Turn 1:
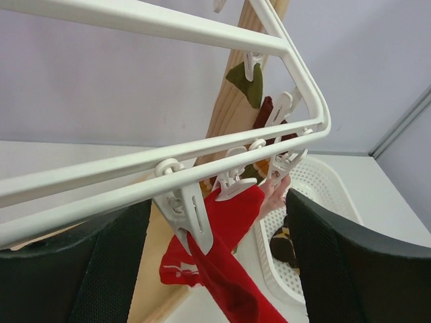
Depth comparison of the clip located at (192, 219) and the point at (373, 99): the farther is the point at (373, 99).
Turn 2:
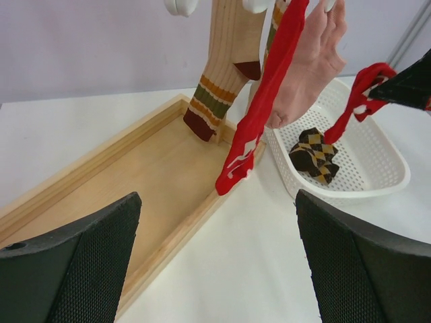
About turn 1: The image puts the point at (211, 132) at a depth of 404mm.
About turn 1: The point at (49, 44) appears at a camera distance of 479mm.
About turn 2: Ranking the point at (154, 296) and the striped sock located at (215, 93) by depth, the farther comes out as the striped sock located at (215, 93).
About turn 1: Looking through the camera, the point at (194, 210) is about 146mm away.
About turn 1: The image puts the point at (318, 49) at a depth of 599mm.
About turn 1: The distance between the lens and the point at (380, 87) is 721mm.
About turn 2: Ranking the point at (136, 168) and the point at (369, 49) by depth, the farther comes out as the point at (369, 49).
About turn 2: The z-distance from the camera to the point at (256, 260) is 436mm.
